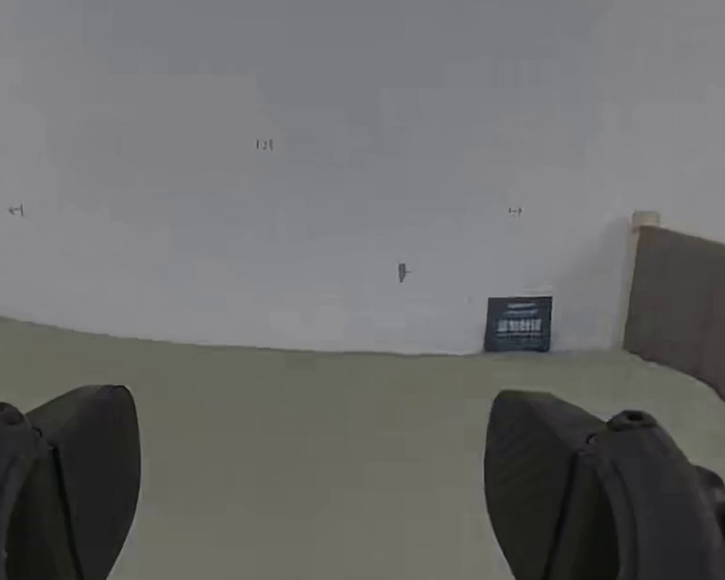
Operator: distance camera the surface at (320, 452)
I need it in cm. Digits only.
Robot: 79
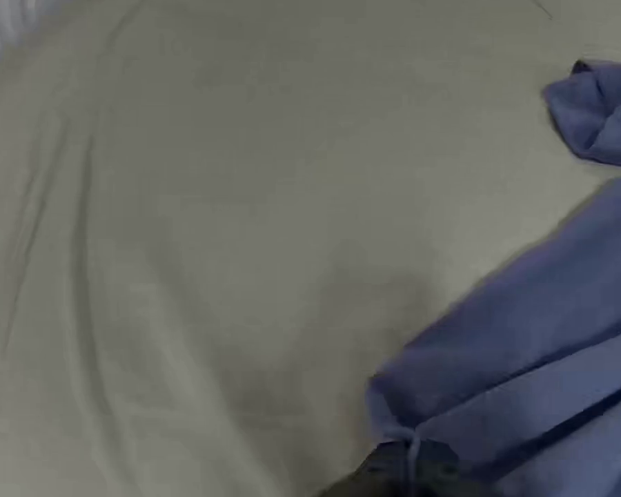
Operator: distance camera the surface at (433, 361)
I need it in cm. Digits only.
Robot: 13
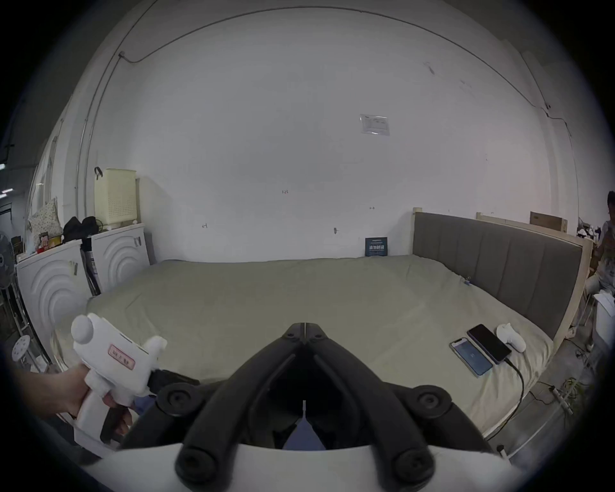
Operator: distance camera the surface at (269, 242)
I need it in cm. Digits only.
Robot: 127
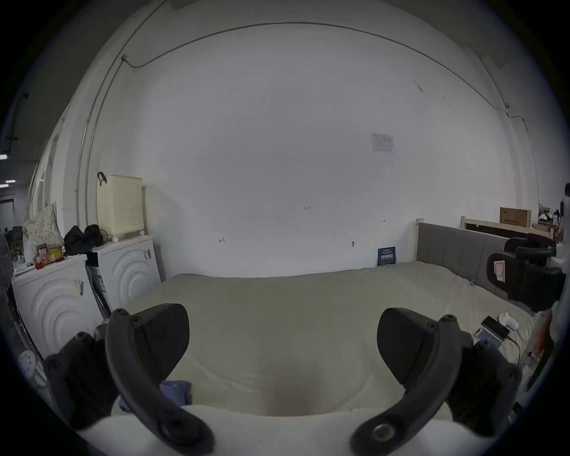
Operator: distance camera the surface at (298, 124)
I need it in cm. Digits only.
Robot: 110
